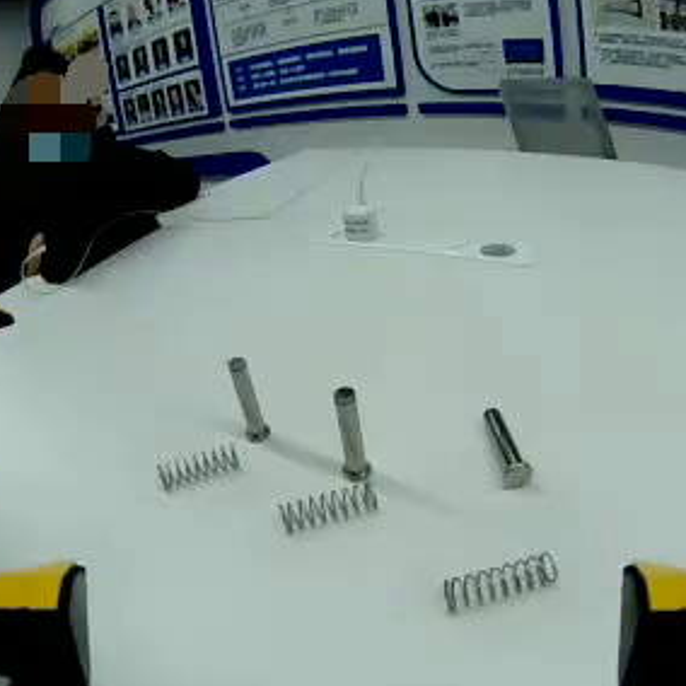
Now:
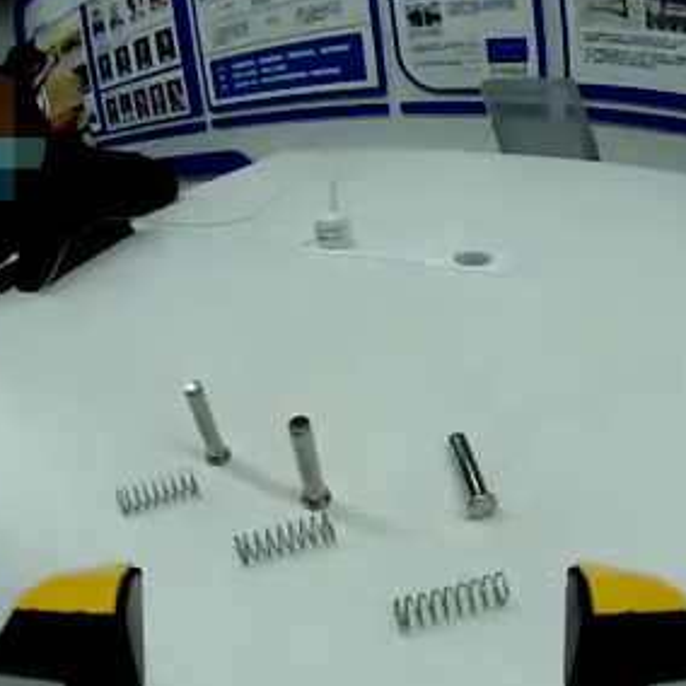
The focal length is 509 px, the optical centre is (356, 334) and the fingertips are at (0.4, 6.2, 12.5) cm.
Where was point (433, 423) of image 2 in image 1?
[467, 401]
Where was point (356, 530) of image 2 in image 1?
[397, 499]
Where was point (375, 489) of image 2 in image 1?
[413, 461]
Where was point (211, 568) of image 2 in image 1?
[254, 538]
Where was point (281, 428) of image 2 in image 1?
[328, 397]
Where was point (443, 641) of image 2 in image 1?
[490, 620]
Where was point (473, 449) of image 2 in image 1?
[507, 423]
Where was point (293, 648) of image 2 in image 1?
[339, 617]
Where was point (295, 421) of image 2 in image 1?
[341, 391]
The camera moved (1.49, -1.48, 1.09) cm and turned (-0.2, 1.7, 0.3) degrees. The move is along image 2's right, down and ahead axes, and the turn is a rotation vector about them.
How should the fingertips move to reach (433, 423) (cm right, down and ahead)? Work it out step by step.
In image 1: (467, 401)
Lens distortion: small
With the camera's turn undone = (467, 401) rotated by (0.2, -1.7, -0.3) degrees = (452, 398)
Disparity in y = 398 - 423 = -25 px
Pixels from centre = 398 - 334 = 64 px
Depth = (focal length × move down - pixels from centre × move ahead) / disparity = (509 × (-1.48) - 64 × 1.09) / (-25) = (-753.32 - 69.76) / (-25) = -823.08 / (-25) = 32.9 cm
Right of the camera = (x - centre x) × depth / focal length = (433 - 356) × 32.9 / 509 = 5.0 cm
Down from the camera = (y - centre y) × depth / focal length = (423 - 334) × 32.9 / 509 = 5.8 cm
Offset = (right, down, depth) - fingertips = (5.0, 5.8, 32.9) - (0.4, 6.2, 12.5) = (4.6, -0.4, 20.4) cm
Would the fingertips close on that exact spot? no
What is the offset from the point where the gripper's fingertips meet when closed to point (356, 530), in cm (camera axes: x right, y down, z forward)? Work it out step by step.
In image 1: (397, 499)
Lens distortion: too large to triangulate
Depth ≈ 25.6 cm
Right of the camera ≈ 0.0 cm
Down from the camera ≈ 10.4 cm
Offset = (right, down, depth) - fingertips = (0.0, 10.4, 25.6) - (0.4, 6.2, 12.5) = (-0.4, 4.2, 13.1) cm
Would the fingertips close on that exact spot? no
